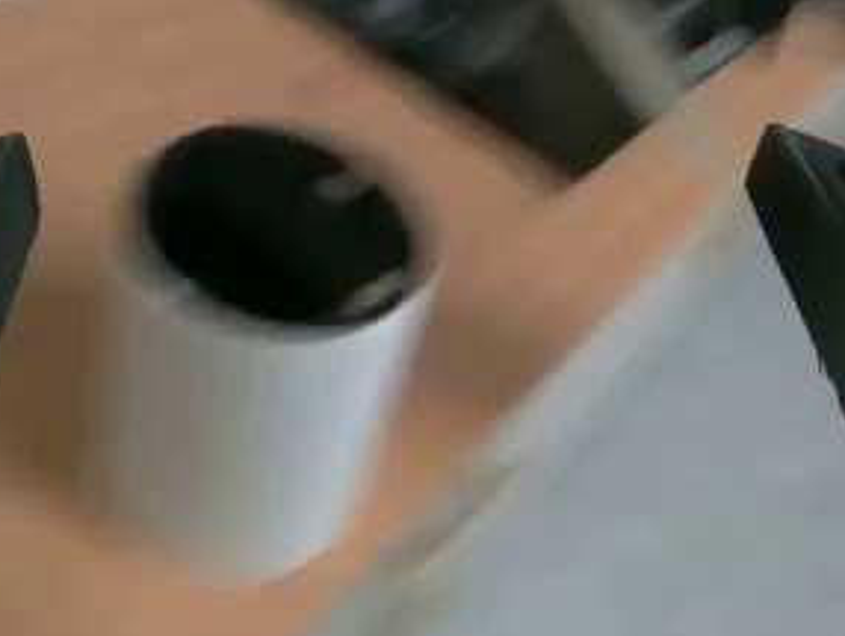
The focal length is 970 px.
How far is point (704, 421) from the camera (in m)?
1.717
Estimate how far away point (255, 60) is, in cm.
92.4
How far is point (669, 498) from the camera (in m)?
1.606
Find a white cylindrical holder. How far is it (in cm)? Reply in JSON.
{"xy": [276, 258], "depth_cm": 45.7}
